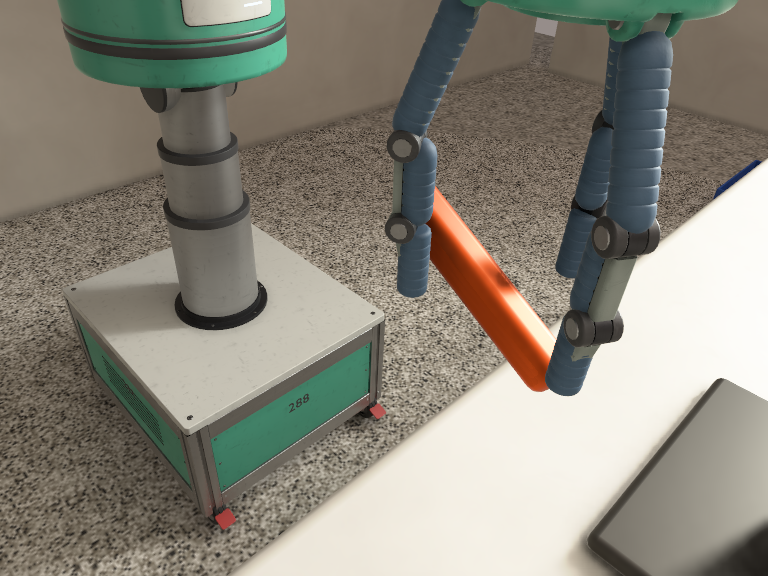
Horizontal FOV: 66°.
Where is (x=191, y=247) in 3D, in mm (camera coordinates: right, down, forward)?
(-366, -77, 1134)

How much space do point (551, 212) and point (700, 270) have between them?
1.693 m

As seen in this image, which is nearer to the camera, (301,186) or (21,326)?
(21,326)

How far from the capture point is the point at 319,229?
218.6cm

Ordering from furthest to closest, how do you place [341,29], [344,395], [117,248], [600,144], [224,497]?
1. [341,29]
2. [117,248]
3. [344,395]
4. [224,497]
5. [600,144]

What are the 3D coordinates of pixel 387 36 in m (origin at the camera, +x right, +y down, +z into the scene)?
(0.018, -1.280, 3.034)

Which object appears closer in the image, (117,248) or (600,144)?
(600,144)

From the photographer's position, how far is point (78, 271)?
1.915 metres

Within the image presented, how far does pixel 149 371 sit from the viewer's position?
1.127 metres

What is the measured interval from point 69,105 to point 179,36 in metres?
1.568

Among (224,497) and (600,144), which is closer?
(600,144)

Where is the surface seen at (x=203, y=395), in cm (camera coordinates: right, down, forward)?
(-32.8, 19.5, 108.4)

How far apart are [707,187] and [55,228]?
2.637 m

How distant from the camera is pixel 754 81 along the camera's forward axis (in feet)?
10.138

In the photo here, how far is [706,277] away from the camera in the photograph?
2.317 feet

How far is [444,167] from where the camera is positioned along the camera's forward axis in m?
2.660

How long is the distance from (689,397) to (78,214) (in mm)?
2204

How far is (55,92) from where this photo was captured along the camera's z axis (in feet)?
6.790

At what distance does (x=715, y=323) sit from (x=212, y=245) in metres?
0.850

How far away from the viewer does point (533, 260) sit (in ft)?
6.816

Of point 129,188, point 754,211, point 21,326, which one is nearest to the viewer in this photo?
point 754,211

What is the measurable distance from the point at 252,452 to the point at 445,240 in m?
0.990

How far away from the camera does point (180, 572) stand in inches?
45.02
